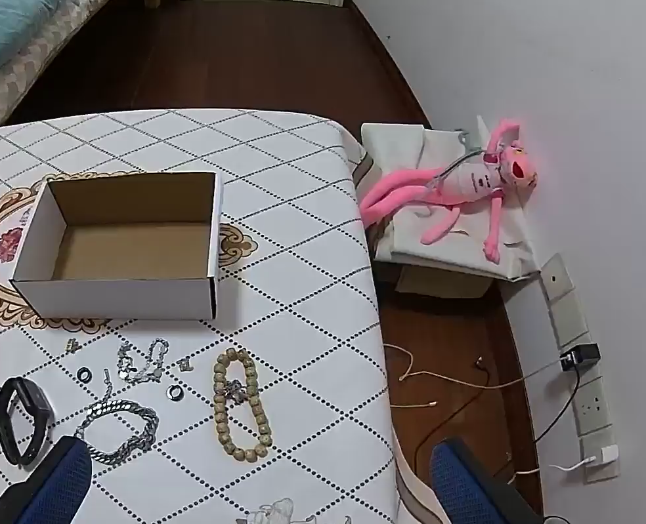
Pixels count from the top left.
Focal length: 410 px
I'd like the distance from the camera to the black smartwatch at (22, 418). Give it in mm. Leave out the unit. -> 259
How far apart are the black smartwatch at (22, 418) and the table at (316, 338) in real space, point to point (mm)? Leave out the unit. -> 279
Estimate the distance from the camera to the table at (316, 338). Give it in mm. Leave out the unit. -> 363
quick q: the pink plush toy at (474, 187) under 1800 mm from the cam? -> Yes
Which is nearer in depth, the open white cardboard box at (126, 256) or the spot at pixel (49, 73)? -> open white cardboard box at (126, 256)
What margin of depth does the spot at pixel (390, 331) have over the spot at pixel (250, 306) (mm)? Leave out the unit. -> 520
Which is more close to camera, the spot at pixel (482, 443) or the spot at pixel (4, 253)? -> spot at pixel (4, 253)
What is the depth value of the spot at pixel (127, 408) (mm)? Leave out the unit. -> 287
